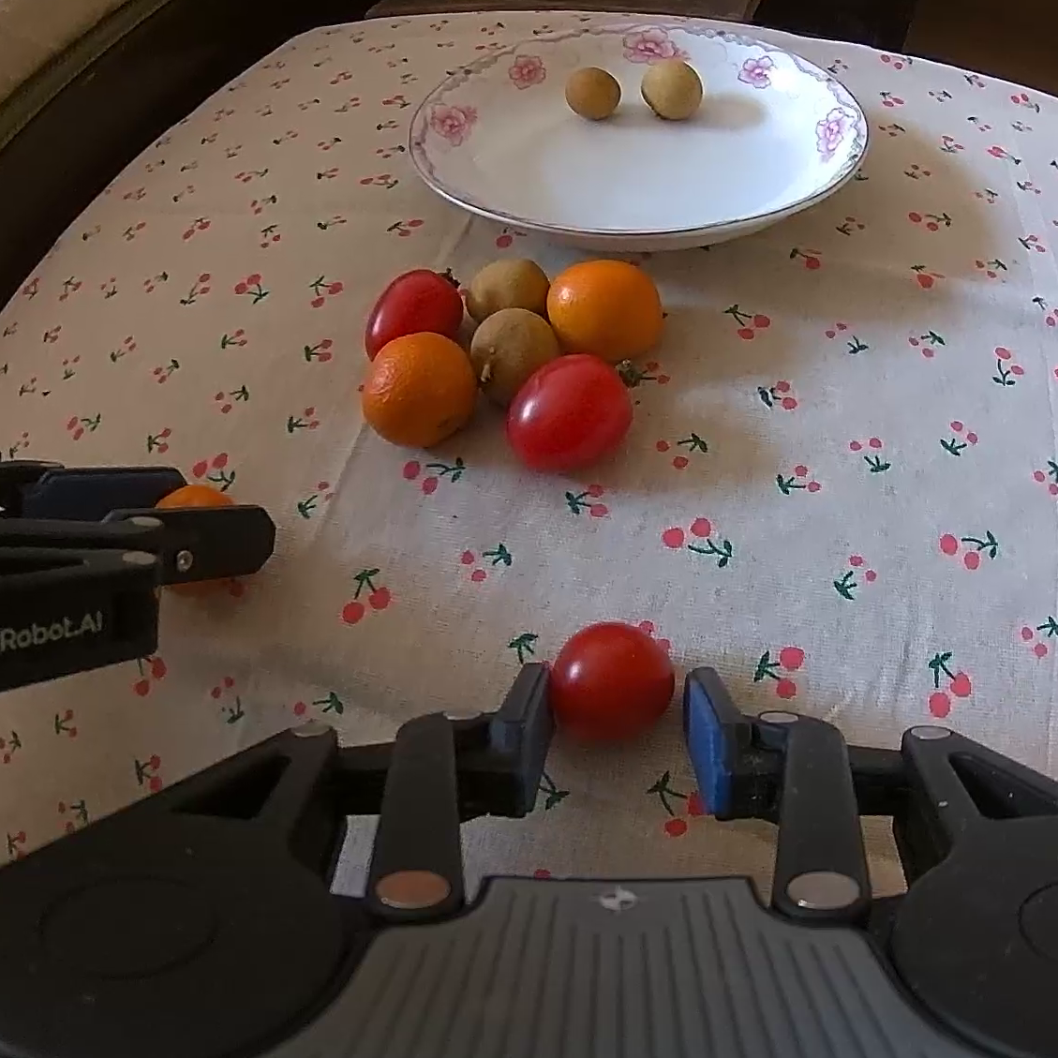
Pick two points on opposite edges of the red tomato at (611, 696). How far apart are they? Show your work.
True size ~ 2.4 cm
Edge pixels: (611, 622), (611, 738)
Size in the image = 738 - 622 = 116 px
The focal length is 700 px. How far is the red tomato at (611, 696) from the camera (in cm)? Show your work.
Depth = focal length * true size / size in the image = 700 * 2.4 / 116 = 14.5 cm
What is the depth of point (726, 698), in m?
0.121
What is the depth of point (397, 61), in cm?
34.9
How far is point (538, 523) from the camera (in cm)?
19.7
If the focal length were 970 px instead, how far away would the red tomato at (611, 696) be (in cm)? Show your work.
Depth = focal length * true size / size in the image = 970 * 2.4 / 116 = 20.1 cm
